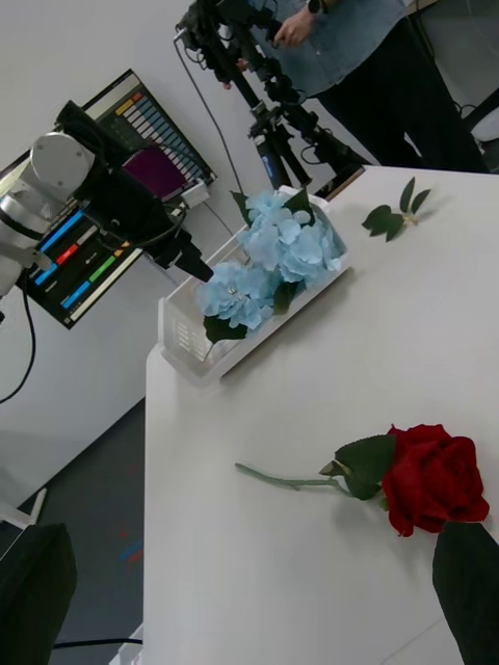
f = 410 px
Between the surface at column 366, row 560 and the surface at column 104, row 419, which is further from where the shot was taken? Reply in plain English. As for the surface at column 104, row 419 and the surface at column 366, row 560, the farther away is the surface at column 104, row 419.
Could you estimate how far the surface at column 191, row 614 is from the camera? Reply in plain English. In camera coordinates, the surface at column 191, row 614 has a depth of 43.5 cm.
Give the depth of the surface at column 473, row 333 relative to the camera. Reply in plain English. Seen from the camera, the surface at column 473, row 333 lies at a depth of 43.2 cm.
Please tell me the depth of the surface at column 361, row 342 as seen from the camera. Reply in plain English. The surface at column 361, row 342 sits 54.8 cm from the camera.
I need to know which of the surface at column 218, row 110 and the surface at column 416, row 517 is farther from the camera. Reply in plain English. For the surface at column 218, row 110 versus the surface at column 416, row 517, the deeper object is the surface at column 218, row 110.
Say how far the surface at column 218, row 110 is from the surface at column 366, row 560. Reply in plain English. A straight line from the surface at column 218, row 110 to the surface at column 366, row 560 would be 230.6 cm long.
